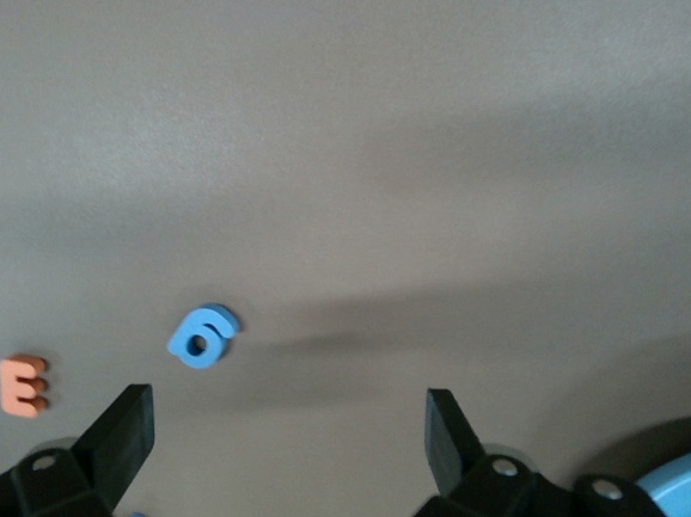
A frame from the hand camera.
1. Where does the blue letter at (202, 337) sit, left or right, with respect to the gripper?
Left
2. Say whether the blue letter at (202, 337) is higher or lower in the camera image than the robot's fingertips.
Higher
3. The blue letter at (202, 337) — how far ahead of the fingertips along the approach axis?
About 67 mm
